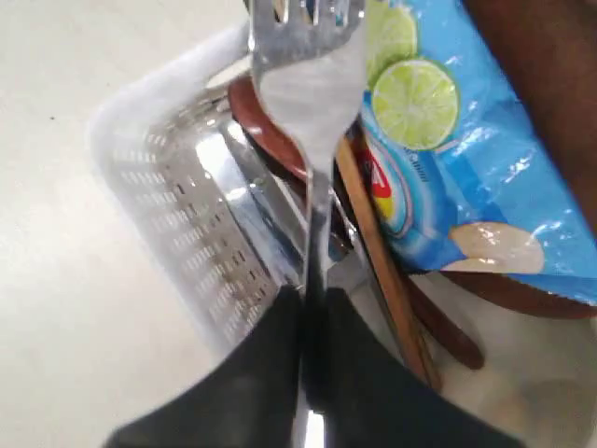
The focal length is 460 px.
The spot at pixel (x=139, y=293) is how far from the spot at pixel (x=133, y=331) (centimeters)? It's about 2.2 centimetres.
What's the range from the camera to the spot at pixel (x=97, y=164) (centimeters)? I'd say 15.8 centimetres.
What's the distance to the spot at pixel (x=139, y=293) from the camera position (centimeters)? That's 25.4 centimetres.
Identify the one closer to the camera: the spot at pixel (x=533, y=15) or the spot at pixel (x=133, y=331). That's the spot at pixel (x=533, y=15).
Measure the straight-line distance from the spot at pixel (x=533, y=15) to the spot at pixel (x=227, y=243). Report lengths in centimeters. My estimate is 14.0 centimetres.
